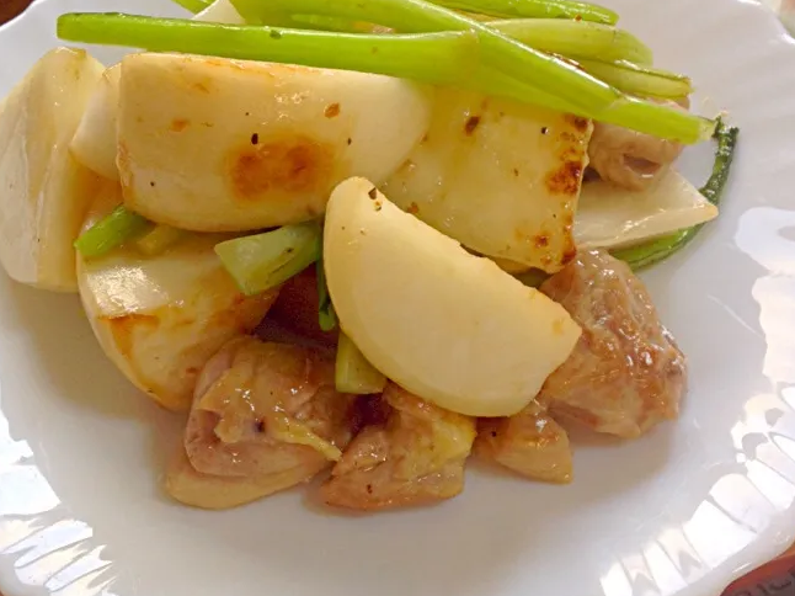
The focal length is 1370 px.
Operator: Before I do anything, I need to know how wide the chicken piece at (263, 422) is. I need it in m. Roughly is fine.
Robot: That'd be about 0.03 metres.
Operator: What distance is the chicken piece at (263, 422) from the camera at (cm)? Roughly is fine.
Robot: About 29 centimetres from the camera.
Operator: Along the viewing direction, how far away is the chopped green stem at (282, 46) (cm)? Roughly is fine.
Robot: About 29 centimetres.
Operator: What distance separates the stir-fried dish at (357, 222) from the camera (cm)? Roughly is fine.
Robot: Looks like 28 centimetres.
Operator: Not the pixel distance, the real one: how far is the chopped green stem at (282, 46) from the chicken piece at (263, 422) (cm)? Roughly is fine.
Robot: Close to 8 centimetres.
